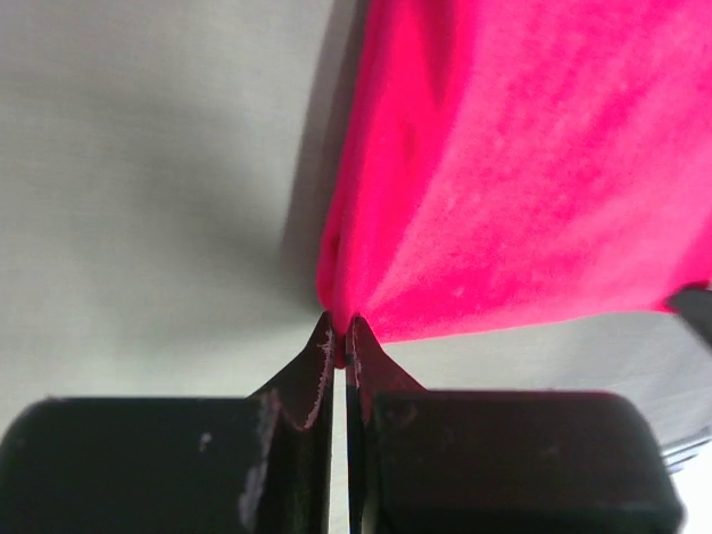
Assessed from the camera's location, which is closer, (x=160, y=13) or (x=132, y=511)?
(x=132, y=511)

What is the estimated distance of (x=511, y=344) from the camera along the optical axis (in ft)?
0.737

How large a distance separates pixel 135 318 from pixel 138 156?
4.7 centimetres

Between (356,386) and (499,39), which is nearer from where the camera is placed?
(356,386)

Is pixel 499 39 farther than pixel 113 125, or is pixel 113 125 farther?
pixel 499 39

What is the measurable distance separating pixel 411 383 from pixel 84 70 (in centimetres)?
9.2

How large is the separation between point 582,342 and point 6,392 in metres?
0.269

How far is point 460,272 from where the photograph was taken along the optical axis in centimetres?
16.4

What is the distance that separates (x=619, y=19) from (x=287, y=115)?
0.112 m

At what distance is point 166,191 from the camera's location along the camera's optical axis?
0.111 m

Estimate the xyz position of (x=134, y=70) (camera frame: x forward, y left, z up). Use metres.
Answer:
(0.095, 0.047, 0.042)

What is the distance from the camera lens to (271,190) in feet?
0.406

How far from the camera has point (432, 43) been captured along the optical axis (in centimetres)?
12.2

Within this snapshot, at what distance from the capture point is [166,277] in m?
0.123

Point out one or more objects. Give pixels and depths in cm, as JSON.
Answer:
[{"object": "cloth", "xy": [512, 167], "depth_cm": 15.3}]

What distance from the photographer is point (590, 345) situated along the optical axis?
267 millimetres

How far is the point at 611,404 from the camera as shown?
0.034 m

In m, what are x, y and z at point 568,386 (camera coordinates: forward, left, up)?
(0.284, -0.136, -0.076)
